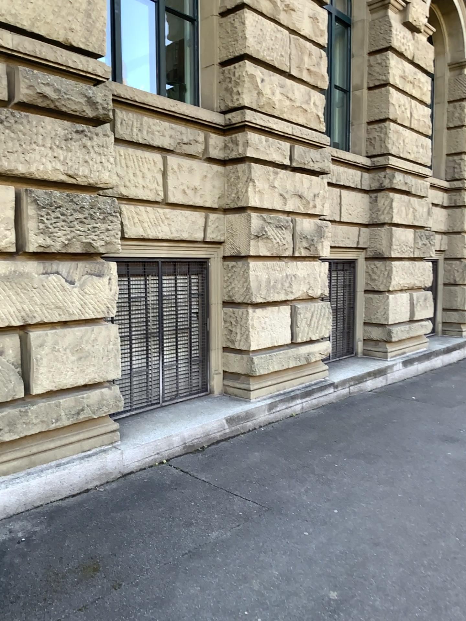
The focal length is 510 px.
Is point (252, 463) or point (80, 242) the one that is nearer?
point (80, 242)

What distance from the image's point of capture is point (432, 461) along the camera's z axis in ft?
14.7

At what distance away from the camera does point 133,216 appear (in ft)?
15.1

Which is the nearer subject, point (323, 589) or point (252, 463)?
point (323, 589)

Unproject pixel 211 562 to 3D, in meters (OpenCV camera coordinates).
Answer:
(-0.12, 1.49, 2.95)

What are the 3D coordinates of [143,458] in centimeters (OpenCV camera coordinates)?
(-72, 126, 418)

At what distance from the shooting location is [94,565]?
290cm

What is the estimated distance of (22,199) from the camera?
3580mm

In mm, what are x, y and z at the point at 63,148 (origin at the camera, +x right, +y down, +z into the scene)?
(-1217, -1122, 3705)

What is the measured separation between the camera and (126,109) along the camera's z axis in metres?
4.56

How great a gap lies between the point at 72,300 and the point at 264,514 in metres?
2.06

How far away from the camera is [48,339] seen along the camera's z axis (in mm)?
3727

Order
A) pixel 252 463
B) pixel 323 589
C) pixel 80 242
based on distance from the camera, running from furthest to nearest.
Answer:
pixel 252 463
pixel 80 242
pixel 323 589

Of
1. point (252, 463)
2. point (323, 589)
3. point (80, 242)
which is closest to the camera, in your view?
point (323, 589)

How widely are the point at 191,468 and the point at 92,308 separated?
1550mm

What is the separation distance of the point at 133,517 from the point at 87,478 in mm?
589

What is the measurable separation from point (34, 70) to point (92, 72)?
1.48 ft

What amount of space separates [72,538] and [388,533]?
78.0 inches

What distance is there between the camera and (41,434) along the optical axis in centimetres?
371

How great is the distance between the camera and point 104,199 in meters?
4.02

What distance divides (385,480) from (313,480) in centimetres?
58

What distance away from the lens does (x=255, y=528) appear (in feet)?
10.9
